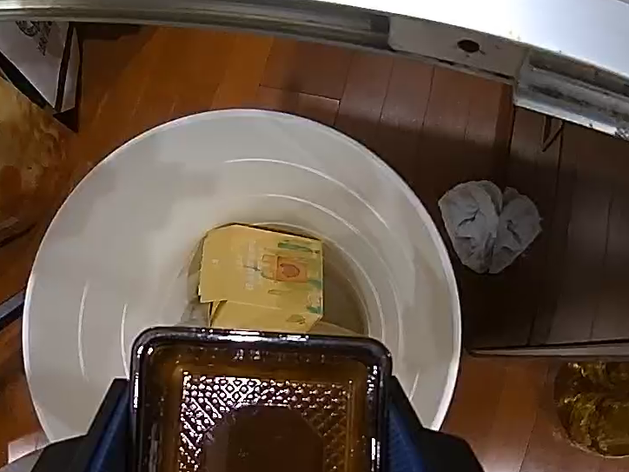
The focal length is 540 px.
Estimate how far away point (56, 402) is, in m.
0.334
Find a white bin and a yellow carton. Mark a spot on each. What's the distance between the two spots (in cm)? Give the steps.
White bin: pixel (109, 307), depth ≈ 41.0 cm
Yellow carton: pixel (261, 276), depth ≈ 44.6 cm
Offset across the image ≈ 12.3 cm
Depth offset = 44.6 - 41.0 = 3.6 cm
Straight-line distance = √(offset across the image² + depth offset²) = √(12.3² + 3.6²) = 12.8 cm
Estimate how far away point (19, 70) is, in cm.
71.5
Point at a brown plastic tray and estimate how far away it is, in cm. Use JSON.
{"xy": [252, 462], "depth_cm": 10.4}
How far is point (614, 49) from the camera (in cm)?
7.0
